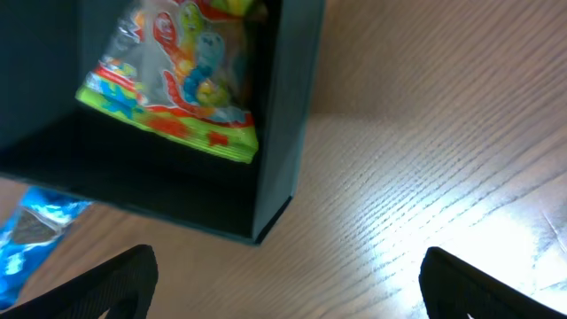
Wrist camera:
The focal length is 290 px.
**Question:** Suppose the candy packet at (x=168, y=82) gets nudged to the left in the picture; would it end up more centred? Return JSON.
**Answer:** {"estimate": "no"}

**Question:** If this photo were placed immediately to the left of another photo, would the candy packet at (x=168, y=82) be closer to the join than to this photo's outer edge? Return JSON.
**Answer:** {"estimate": "no"}

**Question:** Suppose two grippers wait at opposite side edges of the image. Which one, left or right, has the longer reach to the matte dark square cardboard box at (x=73, y=151)? Return JSON.
**Answer:** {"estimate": "right"}

